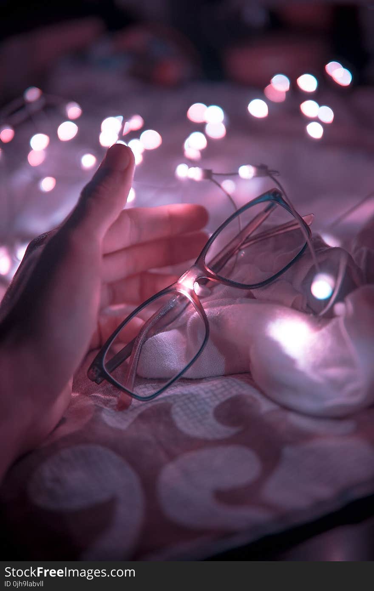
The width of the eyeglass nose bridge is 0.7 inches.
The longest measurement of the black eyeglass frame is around 5.1 inches.
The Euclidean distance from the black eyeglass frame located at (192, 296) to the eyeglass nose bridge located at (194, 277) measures 0.5 inches.
